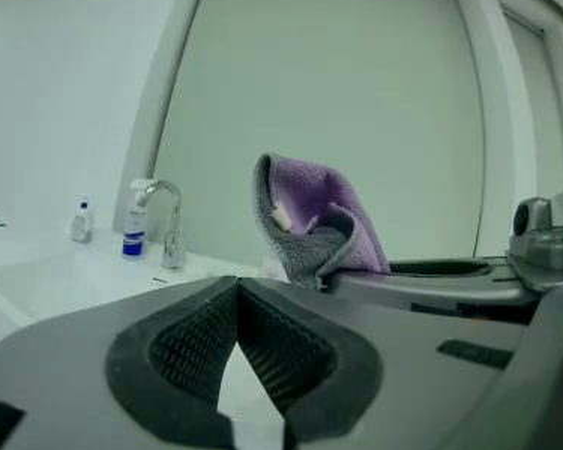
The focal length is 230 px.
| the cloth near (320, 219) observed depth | 148 millimetres |
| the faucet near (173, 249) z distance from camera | 604 millimetres |
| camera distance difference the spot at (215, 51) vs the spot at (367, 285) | 666 millimetres |
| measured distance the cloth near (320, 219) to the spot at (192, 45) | 1098 millimetres |
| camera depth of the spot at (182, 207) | 848 millimetres |
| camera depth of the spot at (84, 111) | 601 millimetres |
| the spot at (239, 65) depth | 795 millimetres |
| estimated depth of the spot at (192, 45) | 767 millimetres |
